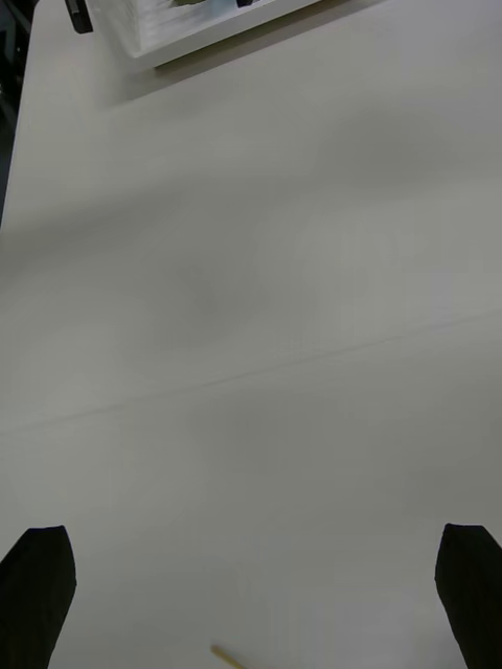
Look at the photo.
Distance from camera: which is greater, the point at (315, 239) or the point at (424, 392)?
=> The point at (315, 239).
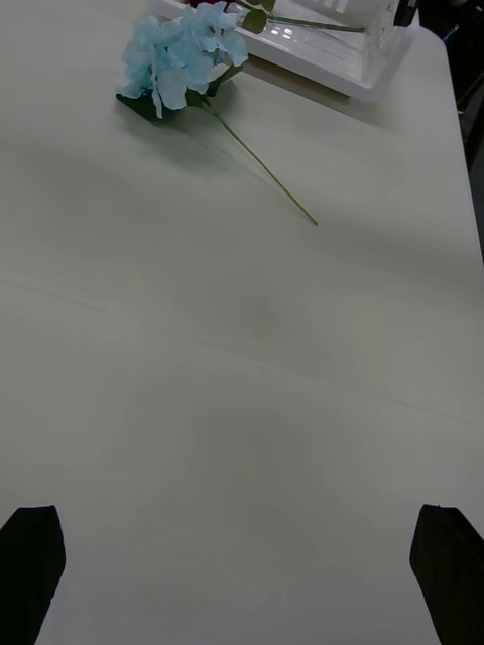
Distance from camera: which is greater, the point at (395, 374) or the point at (212, 146)?
=> The point at (212, 146).
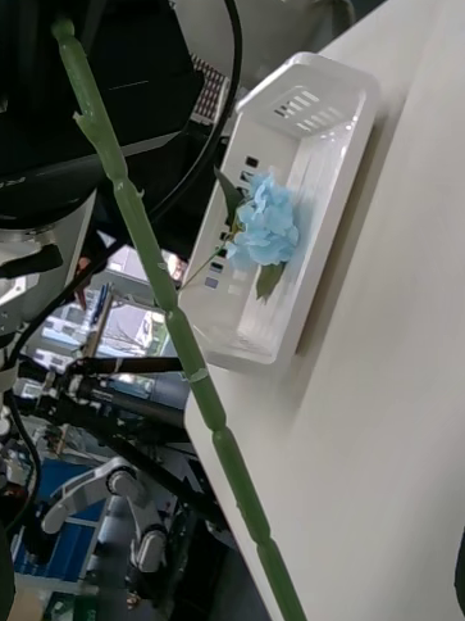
Distance from camera: which is greater, the point at (454, 13) or the point at (40, 594)?
=> The point at (40, 594).
